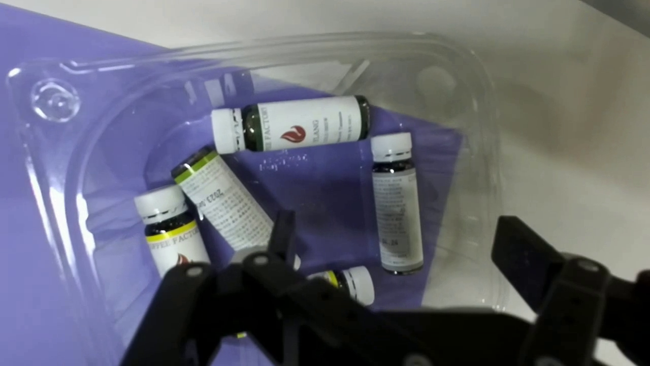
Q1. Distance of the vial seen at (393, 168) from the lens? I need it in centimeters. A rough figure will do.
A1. 21 cm.

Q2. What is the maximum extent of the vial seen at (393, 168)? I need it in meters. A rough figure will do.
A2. 0.08 m.

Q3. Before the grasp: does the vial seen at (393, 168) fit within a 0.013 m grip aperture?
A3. No.

